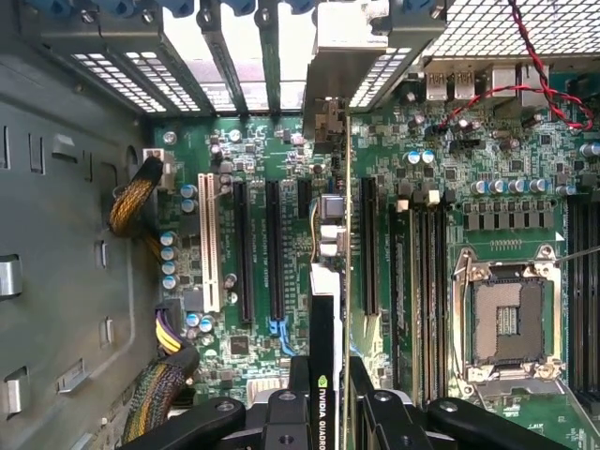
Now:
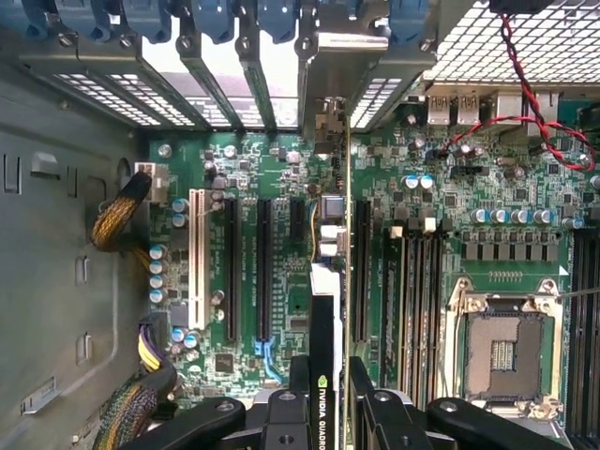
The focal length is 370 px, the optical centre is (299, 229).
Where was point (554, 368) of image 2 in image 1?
[555, 330]
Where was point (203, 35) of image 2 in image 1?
[224, 7]
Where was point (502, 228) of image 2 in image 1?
[501, 198]
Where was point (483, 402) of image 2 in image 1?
[491, 367]
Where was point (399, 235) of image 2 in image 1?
[406, 208]
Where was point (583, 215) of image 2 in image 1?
[575, 182]
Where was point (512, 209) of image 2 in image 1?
[509, 180]
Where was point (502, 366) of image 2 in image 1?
[507, 330]
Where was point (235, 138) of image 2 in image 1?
[240, 122]
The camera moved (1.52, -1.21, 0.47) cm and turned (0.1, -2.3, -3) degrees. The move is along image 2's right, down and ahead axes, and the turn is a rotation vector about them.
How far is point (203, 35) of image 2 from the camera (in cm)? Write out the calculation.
Match in image 1: (224, 7)
Lens distortion: small
With the camera's turn undone = (224, 7) rotated by (-0.1, 2.3, 3) degrees = (251, 6)
Disparity in x = 251 − 203 = 48 px
Pixels from centre = 251 − 299 = -48 px
Depth = (focal length × move right − pixels from centre × move ahead) / disparity = (370 × 1.52 − (-48) × 0.47) / 48 = (562.4 − (-22.56)) / 48 = 584.96 / 48 = 12.2 cm
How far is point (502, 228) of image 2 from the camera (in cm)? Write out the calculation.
Match in image 1: (501, 198)
Lens distortion: small
With the camera's turn undone = (501, 198) rotated by (-0.1, 2.3, 3) degrees = (522, 209)
Disparity in x = 522 − 502 = 20 px
Pixels from centre = 522 − 299 = 223 px
Depth = (focal length × move right − pixels from centre × move ahead) / disparity = (370 × 1.52 − 223 × 0.47) / 20 = (562.4 − 104.81) / 20 = 457.59 / 20 = 22.9 cm
